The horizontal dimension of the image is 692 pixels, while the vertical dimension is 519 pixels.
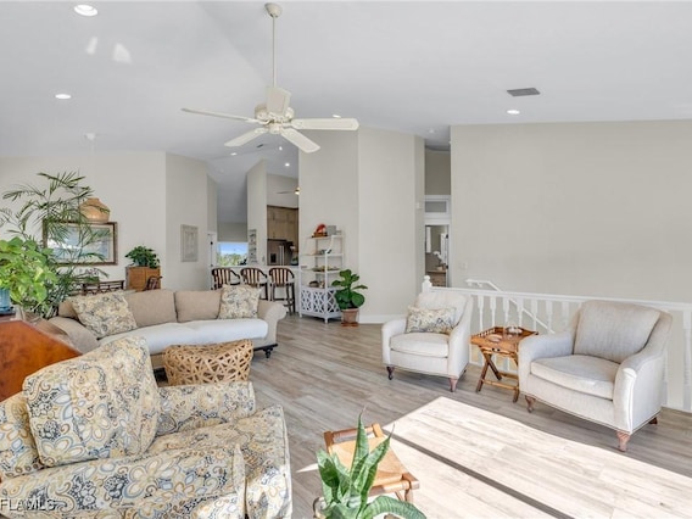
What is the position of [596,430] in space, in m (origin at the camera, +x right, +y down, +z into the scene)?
(1.85, 1.26, 2.87)

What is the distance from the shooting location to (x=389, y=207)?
23.8 feet

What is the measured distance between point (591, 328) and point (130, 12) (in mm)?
4739

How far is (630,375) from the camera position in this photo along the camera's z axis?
2.54 m

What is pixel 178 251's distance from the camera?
8.32m

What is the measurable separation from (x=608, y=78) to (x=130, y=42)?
4.92 meters

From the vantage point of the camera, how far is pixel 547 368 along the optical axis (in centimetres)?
300

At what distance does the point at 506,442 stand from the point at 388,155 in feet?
18.1

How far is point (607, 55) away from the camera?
12.2 ft

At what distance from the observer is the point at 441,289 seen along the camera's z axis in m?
4.68

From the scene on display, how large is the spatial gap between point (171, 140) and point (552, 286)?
22.5ft

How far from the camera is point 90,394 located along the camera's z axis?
4.89ft

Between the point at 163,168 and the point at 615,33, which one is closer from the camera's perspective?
the point at 615,33

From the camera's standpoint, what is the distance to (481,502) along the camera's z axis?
2.09 meters

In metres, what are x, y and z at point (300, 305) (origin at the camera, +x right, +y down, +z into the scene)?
(-0.89, 0.90, 7.85)

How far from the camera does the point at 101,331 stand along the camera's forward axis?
13.6 ft

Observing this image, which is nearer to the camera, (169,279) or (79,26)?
(79,26)

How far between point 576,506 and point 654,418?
149 centimetres

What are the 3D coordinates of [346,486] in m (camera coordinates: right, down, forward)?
(0.00, 0.62, 1.09)

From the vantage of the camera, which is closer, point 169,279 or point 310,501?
point 310,501

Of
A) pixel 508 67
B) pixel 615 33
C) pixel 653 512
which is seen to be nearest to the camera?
pixel 653 512

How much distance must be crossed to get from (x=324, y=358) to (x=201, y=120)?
434 centimetres

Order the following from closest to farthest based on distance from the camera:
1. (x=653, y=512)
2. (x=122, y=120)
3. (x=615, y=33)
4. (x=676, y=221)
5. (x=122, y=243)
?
(x=653, y=512), (x=615, y=33), (x=676, y=221), (x=122, y=120), (x=122, y=243)
